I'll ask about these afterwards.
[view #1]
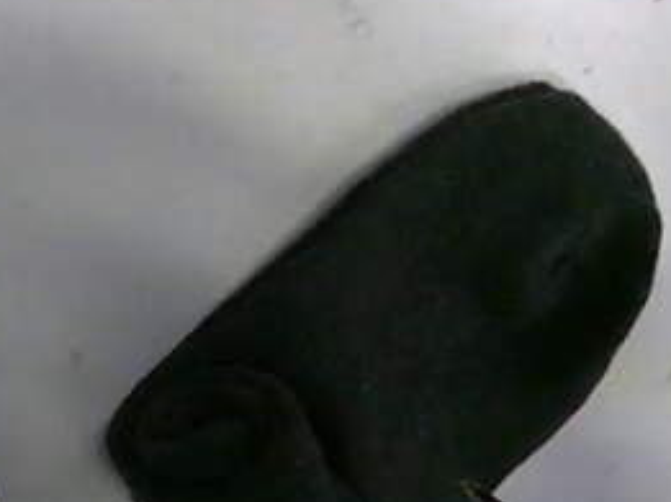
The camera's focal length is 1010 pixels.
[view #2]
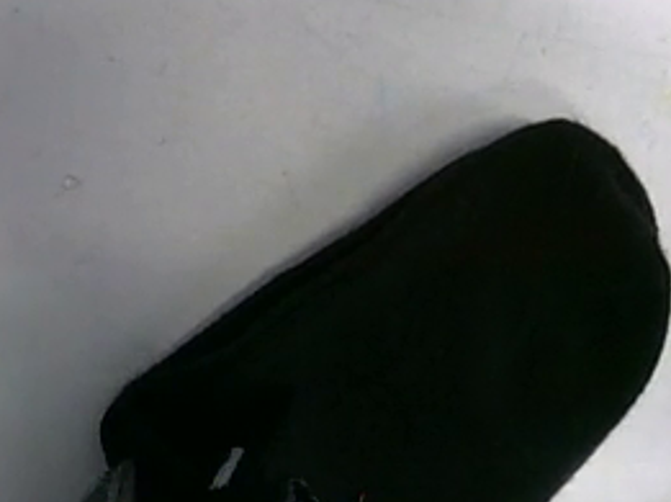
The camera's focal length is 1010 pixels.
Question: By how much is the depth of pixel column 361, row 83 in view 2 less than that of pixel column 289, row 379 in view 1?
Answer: 3.3 cm

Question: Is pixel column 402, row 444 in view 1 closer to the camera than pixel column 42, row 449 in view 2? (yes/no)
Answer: No

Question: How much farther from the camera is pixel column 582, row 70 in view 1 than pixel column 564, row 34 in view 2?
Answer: 4.3 cm

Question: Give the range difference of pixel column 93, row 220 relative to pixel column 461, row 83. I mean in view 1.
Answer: -3.4 cm

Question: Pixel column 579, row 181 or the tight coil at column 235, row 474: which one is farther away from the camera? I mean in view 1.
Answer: Pixel column 579, row 181

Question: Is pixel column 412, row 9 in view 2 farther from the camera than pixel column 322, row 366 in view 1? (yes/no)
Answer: No

